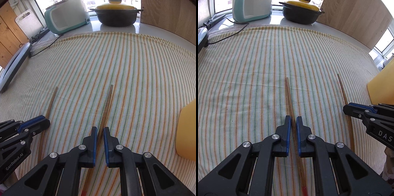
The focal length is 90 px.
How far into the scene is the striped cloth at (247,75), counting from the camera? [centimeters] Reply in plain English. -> 13.6 cm, roughly.
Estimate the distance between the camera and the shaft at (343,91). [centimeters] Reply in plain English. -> It's 17.7 cm away.
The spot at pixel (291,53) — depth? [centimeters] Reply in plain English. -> Maybe 18.2 cm.
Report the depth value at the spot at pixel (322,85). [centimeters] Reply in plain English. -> Its depth is about 16.9 cm.
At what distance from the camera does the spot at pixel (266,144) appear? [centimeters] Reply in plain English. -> Depth: 6.7 cm.
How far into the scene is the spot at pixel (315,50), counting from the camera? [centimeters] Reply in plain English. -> 21.0 cm, roughly.
